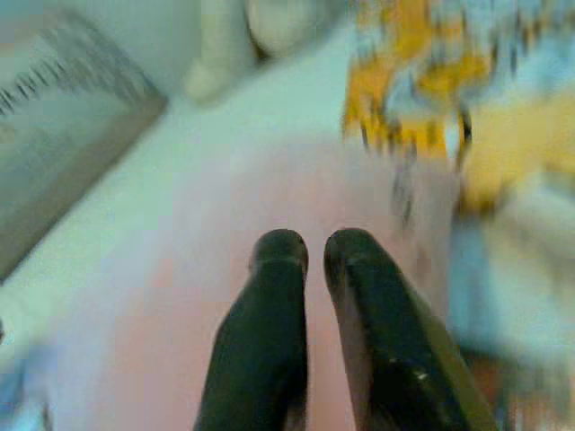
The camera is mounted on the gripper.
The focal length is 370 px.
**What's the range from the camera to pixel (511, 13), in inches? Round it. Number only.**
20

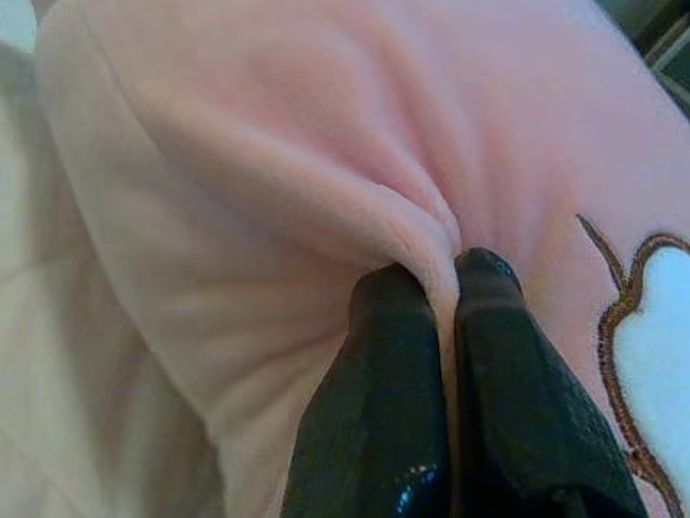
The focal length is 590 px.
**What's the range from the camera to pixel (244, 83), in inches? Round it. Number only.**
5

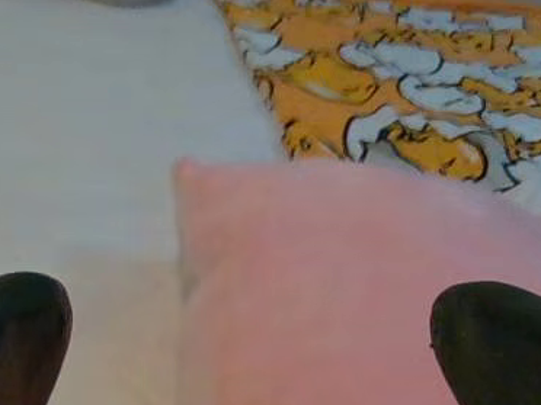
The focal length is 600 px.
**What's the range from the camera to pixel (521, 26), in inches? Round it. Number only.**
49

